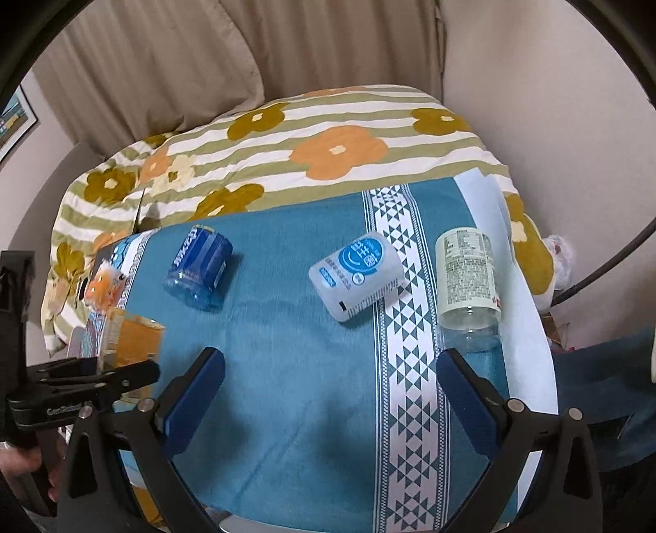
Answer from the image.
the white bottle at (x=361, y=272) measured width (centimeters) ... 8
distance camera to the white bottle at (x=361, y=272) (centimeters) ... 21
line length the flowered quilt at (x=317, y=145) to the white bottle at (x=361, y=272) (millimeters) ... 648
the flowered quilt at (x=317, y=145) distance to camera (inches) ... 28
